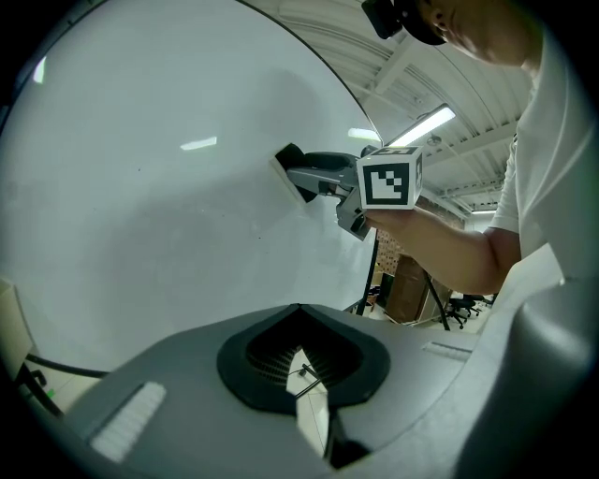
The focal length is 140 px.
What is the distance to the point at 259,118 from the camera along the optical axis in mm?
209

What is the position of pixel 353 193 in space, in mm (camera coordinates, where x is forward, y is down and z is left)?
(181, -62, -72)

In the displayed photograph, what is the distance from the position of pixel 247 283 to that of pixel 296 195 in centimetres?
19.9

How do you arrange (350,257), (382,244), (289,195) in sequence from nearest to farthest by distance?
1. (289,195)
2. (350,257)
3. (382,244)

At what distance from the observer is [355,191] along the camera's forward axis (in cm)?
17.7

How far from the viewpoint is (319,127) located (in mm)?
315

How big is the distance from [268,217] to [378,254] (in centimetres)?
315.7

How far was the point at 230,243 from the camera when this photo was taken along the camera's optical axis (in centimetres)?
21.3

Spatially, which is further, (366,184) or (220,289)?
(220,289)

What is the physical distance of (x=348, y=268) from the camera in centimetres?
51.3

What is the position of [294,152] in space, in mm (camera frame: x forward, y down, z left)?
(240, -161, 11)

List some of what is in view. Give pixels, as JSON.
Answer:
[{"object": "eraser", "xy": [287, 166]}]

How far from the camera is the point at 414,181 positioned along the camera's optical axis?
12.4 centimetres

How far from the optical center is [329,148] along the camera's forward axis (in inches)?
13.85

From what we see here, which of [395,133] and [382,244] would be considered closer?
[395,133]

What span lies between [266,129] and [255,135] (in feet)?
0.097

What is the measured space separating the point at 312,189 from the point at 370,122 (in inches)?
27.62

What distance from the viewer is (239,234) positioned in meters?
0.220
